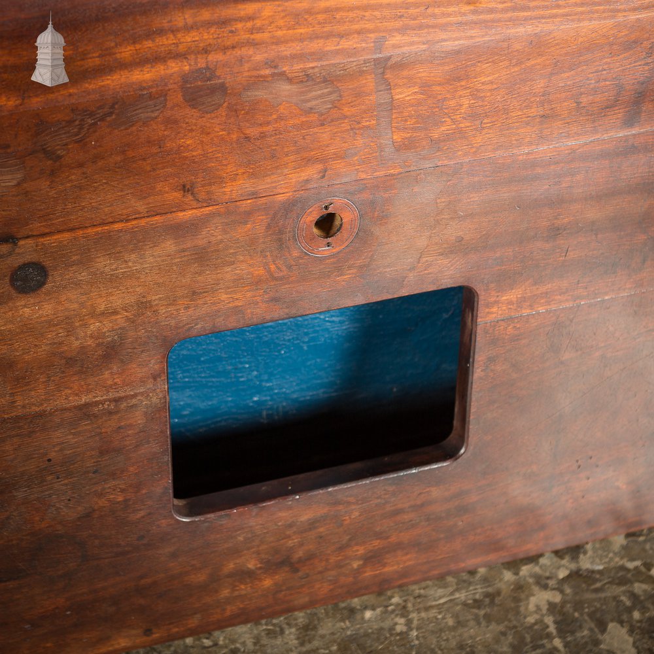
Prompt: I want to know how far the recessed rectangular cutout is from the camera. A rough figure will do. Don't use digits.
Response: one hundred fifty-eight centimetres

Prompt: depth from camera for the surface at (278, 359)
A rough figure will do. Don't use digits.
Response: one hundred fifty-four centimetres

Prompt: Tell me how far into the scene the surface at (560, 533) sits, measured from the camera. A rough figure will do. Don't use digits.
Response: one hundred fifty-two centimetres

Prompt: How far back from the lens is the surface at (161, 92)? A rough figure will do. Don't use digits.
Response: one hundred fourteen centimetres

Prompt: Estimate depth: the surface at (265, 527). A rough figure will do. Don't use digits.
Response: one hundred thirty-eight centimetres

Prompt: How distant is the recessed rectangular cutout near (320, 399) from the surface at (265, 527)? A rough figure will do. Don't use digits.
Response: twenty-four centimetres

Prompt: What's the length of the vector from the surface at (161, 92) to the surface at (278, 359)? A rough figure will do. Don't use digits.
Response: forty-six centimetres

